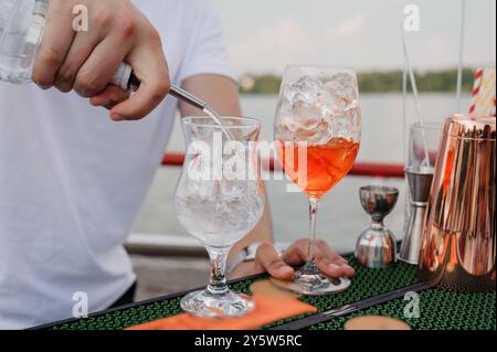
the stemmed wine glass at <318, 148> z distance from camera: 82 cm.
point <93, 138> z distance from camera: 106 cm.
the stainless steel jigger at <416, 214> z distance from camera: 92 cm.
